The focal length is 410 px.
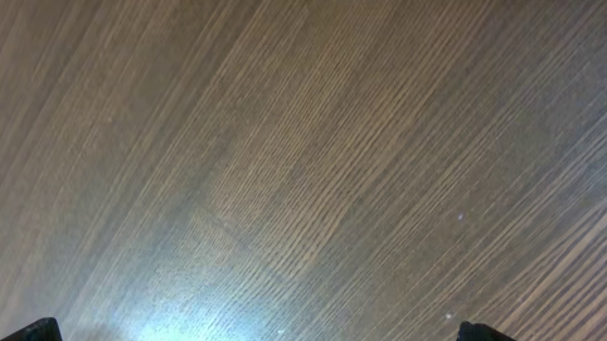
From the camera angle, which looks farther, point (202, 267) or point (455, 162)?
point (202, 267)

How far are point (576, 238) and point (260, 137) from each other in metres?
0.211

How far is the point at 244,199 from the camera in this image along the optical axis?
0.307 m

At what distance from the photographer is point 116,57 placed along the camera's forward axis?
32.8 centimetres

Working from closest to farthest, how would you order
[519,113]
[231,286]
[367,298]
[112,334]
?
[519,113] < [367,298] < [231,286] < [112,334]

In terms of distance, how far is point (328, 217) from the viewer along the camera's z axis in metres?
0.292

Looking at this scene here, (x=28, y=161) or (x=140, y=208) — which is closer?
(x=140, y=208)

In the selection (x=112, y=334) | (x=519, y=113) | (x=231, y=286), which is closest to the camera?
(x=519, y=113)

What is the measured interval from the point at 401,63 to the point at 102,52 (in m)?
0.238

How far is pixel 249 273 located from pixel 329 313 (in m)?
0.066

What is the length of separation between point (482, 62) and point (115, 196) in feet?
0.963

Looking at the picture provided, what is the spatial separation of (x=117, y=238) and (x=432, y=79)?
27.6cm

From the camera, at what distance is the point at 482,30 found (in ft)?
0.865

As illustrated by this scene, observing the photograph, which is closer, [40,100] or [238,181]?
[238,181]

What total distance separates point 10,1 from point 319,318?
0.383 metres

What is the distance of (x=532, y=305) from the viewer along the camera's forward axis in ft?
0.866

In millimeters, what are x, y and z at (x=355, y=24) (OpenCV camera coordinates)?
(34, -97, 281)

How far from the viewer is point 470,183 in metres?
0.269

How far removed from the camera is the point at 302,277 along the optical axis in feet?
0.980

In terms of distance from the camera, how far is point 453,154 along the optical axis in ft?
0.889

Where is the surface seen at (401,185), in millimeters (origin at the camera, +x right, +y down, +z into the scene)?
(65, 11, 280)

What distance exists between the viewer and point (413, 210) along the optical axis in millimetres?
278

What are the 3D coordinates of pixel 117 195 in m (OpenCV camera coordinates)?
(-0.158, 0.021, 0.335)
